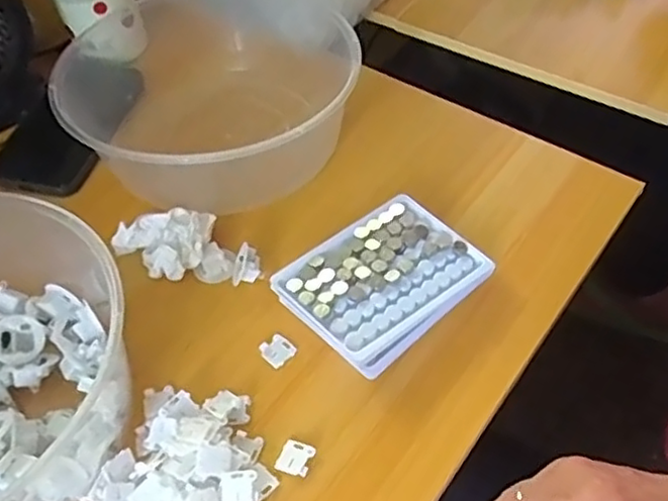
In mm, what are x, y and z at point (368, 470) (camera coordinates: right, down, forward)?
(22, 135, 405)

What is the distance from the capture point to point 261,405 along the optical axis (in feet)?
1.45

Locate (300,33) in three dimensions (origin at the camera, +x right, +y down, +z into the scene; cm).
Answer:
(-3.1, -21.5, 67.9)

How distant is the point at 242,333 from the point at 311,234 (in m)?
0.13

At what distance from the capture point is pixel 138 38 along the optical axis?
68.9cm

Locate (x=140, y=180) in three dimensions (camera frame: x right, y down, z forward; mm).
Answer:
(-152, -55, 548)

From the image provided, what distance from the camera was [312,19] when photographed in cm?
66.6

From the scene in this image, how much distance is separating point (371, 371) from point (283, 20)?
398 millimetres

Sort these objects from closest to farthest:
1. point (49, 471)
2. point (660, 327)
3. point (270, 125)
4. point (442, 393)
point (49, 471) < point (442, 393) < point (270, 125) < point (660, 327)

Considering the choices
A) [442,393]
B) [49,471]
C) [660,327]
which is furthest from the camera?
[660,327]

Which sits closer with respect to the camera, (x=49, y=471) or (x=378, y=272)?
(x=49, y=471)

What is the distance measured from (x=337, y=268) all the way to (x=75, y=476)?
20.7 cm

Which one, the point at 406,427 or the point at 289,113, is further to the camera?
the point at 289,113

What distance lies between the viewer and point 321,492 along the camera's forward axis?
0.40m

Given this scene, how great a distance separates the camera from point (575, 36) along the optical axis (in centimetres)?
75.7

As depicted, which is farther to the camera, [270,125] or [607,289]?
[607,289]

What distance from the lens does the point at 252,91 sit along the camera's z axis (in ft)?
2.12

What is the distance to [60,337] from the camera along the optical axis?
1.521ft

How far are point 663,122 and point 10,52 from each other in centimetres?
60.0

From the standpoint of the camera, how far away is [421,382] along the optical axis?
1.438 ft

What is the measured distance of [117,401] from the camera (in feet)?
1.38

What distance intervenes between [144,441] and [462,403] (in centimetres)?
20.4

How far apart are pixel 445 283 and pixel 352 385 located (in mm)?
97
